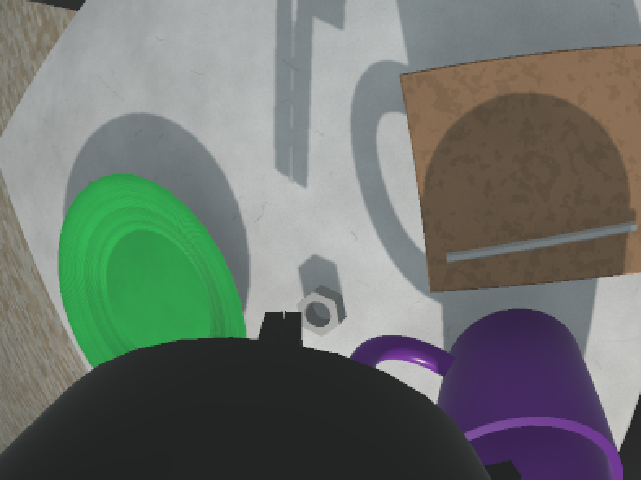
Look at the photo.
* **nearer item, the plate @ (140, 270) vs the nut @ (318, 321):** The nut.
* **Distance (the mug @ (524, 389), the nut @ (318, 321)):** 10.9 cm.
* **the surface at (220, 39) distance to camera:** 19.0 cm.
